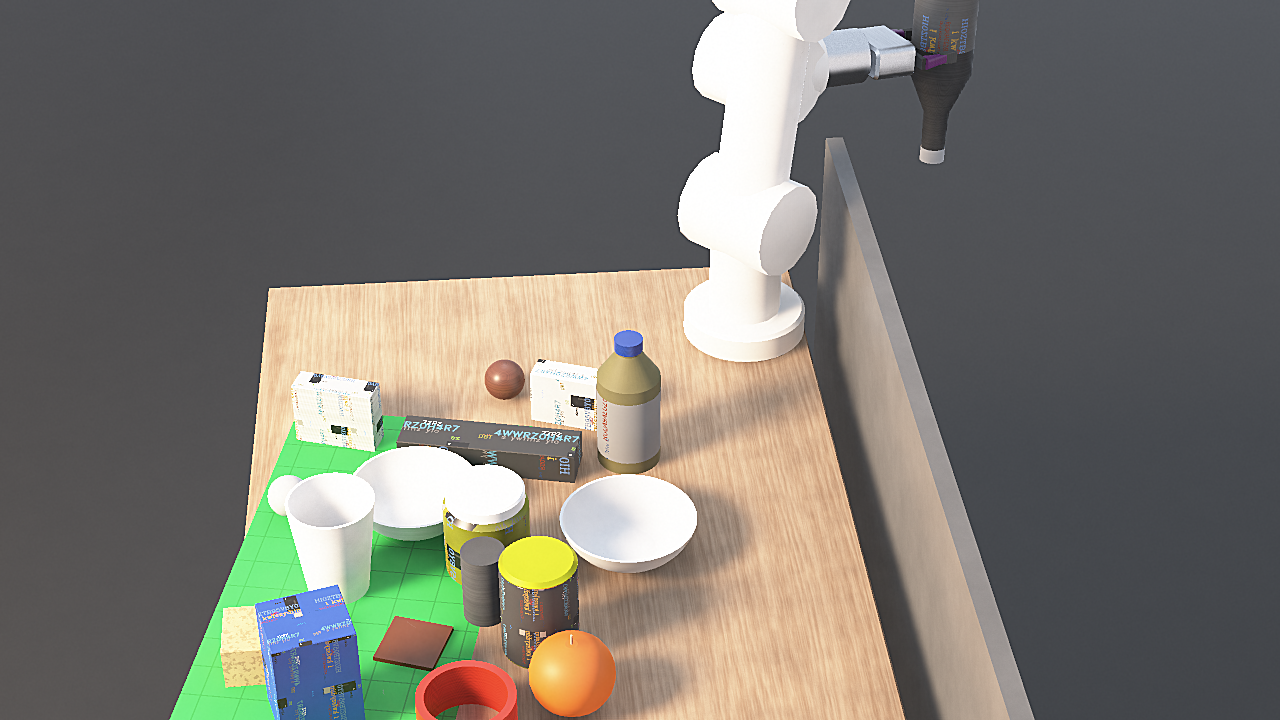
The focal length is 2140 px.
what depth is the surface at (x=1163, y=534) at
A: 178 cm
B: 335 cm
B
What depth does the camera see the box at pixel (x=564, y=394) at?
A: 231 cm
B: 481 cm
A
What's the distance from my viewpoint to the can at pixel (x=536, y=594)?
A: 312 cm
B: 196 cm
B
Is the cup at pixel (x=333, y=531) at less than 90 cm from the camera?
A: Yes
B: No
B
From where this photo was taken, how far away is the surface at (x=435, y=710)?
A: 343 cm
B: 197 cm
B
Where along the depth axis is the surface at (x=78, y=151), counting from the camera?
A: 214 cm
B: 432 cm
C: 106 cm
B
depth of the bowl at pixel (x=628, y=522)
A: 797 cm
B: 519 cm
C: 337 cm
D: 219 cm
D
